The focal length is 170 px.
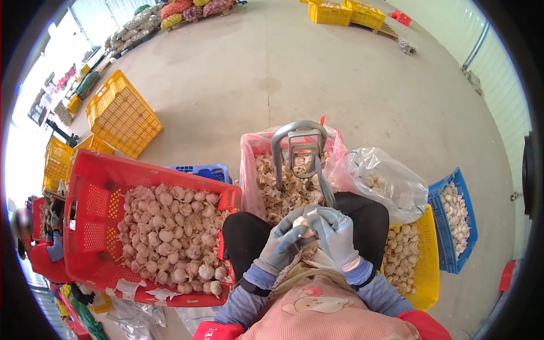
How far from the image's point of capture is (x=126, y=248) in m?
0.43

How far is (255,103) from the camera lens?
3.638 ft

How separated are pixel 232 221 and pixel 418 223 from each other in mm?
880

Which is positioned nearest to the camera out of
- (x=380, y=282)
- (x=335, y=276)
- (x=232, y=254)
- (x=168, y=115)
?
(x=380, y=282)

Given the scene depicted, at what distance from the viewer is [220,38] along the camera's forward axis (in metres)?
1.28

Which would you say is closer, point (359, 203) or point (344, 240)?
point (344, 240)

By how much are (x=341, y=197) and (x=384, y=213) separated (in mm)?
244

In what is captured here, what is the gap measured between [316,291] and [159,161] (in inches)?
44.11

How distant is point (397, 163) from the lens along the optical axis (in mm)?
482

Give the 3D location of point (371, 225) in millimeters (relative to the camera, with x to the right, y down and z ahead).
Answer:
(278, 138, 405)

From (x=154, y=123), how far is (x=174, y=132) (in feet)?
0.57

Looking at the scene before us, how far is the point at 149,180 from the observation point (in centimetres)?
53.2

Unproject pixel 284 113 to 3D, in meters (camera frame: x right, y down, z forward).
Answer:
(0.094, -0.402, 1.075)

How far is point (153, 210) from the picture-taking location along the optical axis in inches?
20.24

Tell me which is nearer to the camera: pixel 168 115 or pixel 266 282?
pixel 266 282

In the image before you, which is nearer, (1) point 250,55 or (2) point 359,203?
(2) point 359,203

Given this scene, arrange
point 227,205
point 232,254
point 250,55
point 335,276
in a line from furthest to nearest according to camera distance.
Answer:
point 250,55
point 227,205
point 232,254
point 335,276

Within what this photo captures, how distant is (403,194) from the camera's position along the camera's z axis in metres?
0.56

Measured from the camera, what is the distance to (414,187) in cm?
47.9

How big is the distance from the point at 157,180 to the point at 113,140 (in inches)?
23.31

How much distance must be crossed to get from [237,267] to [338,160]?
0.53 metres

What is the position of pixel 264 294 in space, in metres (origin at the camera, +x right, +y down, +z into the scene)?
(-0.012, 0.258, 0.314)

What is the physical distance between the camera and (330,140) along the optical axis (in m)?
0.66
